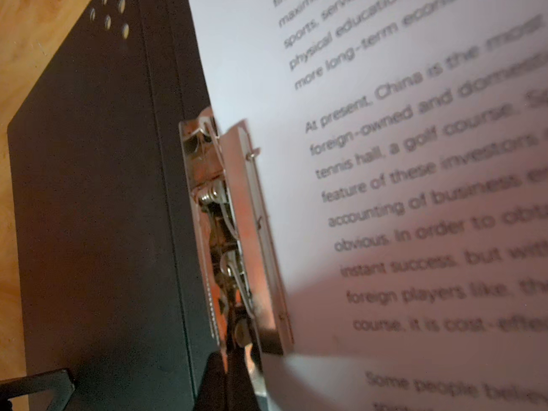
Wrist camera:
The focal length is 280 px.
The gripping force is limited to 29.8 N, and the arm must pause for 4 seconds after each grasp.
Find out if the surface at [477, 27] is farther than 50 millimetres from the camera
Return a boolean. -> true
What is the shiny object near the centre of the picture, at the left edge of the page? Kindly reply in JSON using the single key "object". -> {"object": "metal clip"}
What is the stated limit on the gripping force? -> 29.8 N
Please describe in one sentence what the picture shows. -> A close-up view shows a black folder with a metal clip beside a white page of printed English text, with a light brown surface visible at the left.
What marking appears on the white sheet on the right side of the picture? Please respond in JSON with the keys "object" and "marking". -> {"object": "white sheet", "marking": "lines of printed text"}
